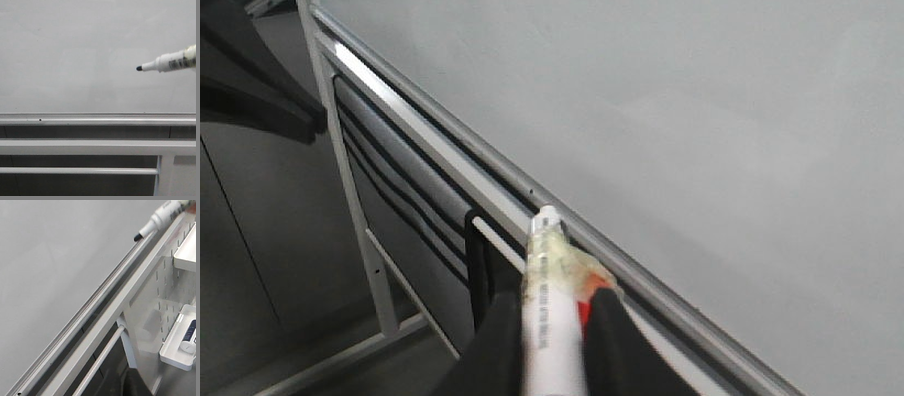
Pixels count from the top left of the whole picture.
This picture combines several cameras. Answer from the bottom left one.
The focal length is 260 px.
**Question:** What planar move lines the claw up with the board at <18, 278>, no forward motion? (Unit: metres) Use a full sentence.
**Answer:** In the wrist camera view, aligning the jaws with the board at <18, 278> takes a move of 0.083 meters to the left and 0.026 meters up.

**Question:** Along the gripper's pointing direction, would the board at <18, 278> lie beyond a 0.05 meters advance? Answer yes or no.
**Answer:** Yes

